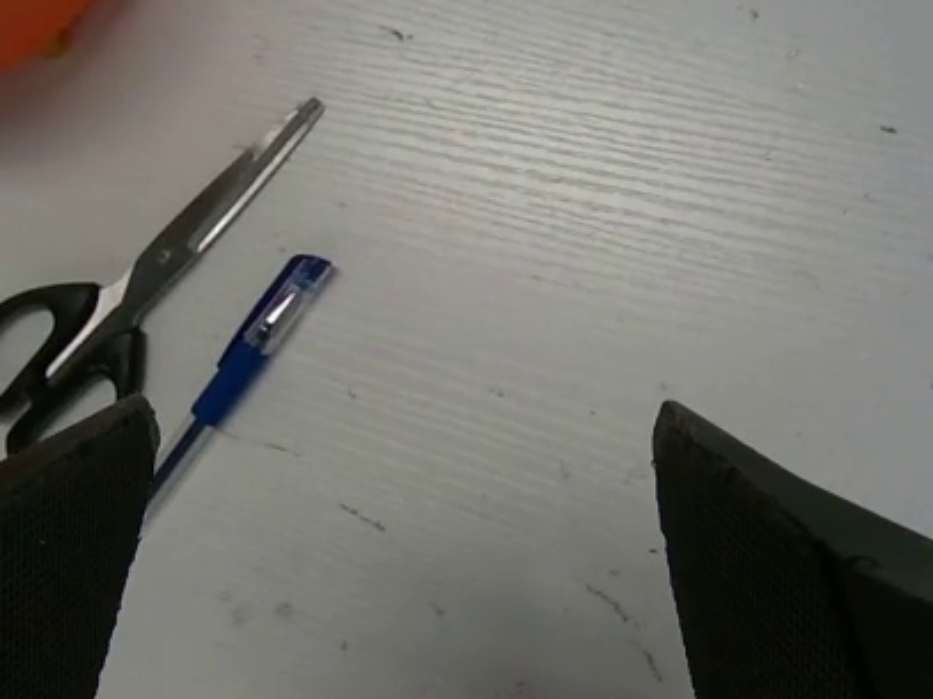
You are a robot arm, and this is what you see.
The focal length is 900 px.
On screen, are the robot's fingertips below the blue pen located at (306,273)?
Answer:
Yes.
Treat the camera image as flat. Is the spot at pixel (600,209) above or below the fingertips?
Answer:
Above.
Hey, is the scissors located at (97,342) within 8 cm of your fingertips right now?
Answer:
No.
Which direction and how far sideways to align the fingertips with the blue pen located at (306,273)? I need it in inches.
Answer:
Left 1.5 in.
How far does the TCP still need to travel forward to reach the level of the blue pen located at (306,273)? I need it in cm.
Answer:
10.9 cm.
